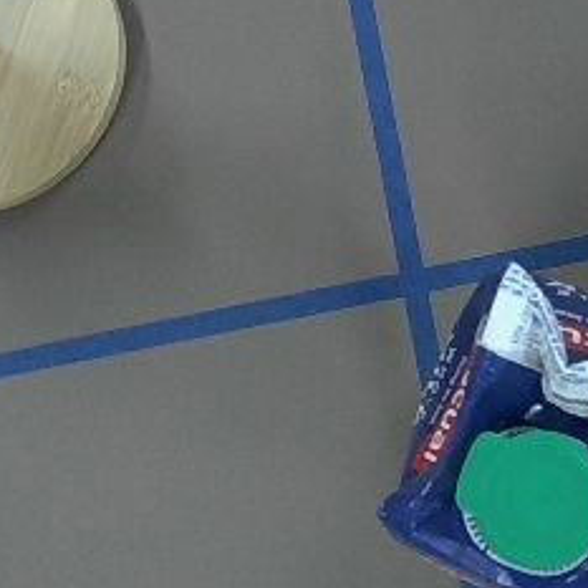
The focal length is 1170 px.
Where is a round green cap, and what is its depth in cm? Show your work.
Location: (531, 490)
Endpoints: (533, 430), (533, 571)
Size in the image = 571 − 430 = 141 px
Physical size ≈ 3.1 cm
Depth = focal length × physical size ÷ size in the image = 1170 × 3.1 ÷ 141 = 25.7 cm
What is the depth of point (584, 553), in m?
0.26
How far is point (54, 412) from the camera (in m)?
0.47
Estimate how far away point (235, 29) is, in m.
0.49
